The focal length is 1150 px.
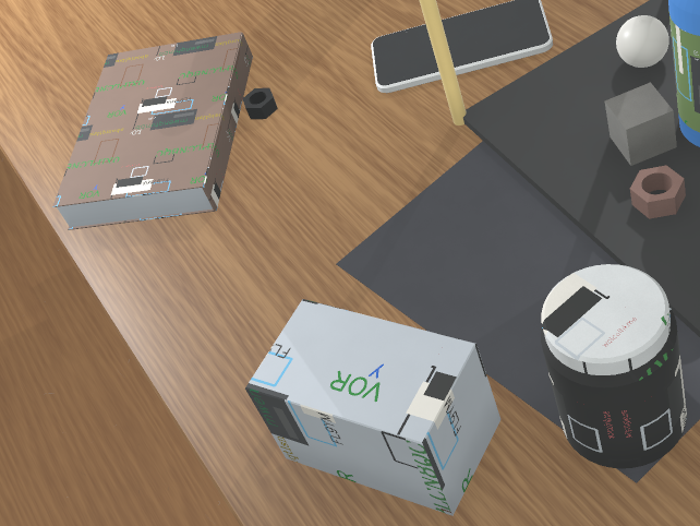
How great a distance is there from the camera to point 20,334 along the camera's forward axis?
7.599ft

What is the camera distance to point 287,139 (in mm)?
981

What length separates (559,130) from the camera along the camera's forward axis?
885 millimetres

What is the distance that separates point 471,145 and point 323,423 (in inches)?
12.35

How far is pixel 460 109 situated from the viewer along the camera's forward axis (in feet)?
3.02

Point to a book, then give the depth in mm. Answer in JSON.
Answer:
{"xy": [157, 133], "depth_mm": 986}

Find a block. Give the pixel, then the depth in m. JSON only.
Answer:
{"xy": [641, 123], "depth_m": 0.815}

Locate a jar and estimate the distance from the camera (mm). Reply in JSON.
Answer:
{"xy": [614, 366], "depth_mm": 614}

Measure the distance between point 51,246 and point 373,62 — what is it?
1.61 metres

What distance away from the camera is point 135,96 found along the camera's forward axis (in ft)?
3.38

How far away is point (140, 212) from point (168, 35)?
0.834 feet

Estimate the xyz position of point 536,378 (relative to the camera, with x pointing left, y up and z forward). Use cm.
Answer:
(-12.2, -7.5, 75.0)

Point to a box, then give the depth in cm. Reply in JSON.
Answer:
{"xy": [377, 403], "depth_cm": 66.9}

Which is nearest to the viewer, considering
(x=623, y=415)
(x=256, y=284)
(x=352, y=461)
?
(x=623, y=415)

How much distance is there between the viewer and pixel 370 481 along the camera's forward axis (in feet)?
2.37

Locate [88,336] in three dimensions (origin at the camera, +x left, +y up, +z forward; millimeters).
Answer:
(510, -144, 2258)

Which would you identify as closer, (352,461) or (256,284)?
(352,461)

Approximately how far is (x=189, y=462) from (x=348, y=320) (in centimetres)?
133.7

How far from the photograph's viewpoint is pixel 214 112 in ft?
3.23

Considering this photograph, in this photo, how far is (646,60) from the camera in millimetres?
885
